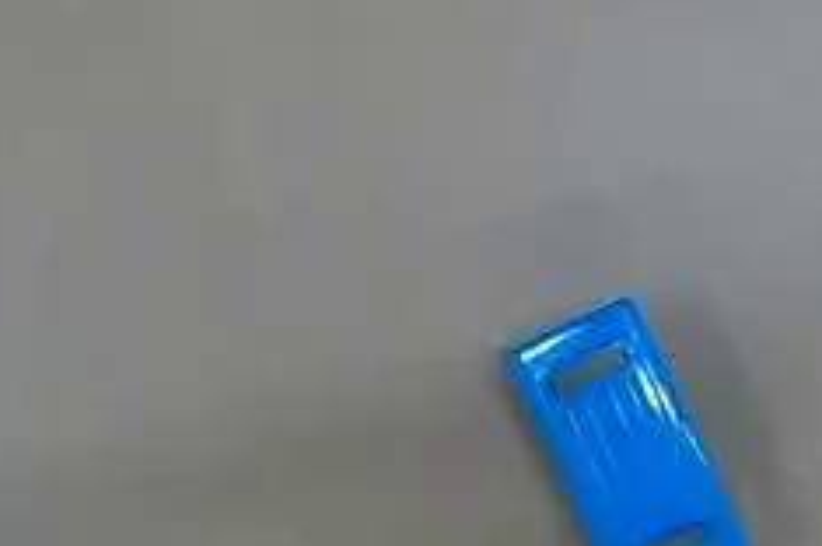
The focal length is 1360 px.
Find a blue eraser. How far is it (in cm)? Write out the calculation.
Position in the image: (596, 379)
Endpoints: (564, 485), (694, 424)
Span in pixels = √((694 - 564)² + (485 - 424)²) = 144 px
Real span ≈ 5.2 cm
Depth = focal length × real span / span in pixels = 1360 × 5.2 / 144 = 49.1 cm
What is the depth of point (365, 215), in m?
0.52
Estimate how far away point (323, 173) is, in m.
0.52
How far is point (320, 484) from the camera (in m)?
0.53
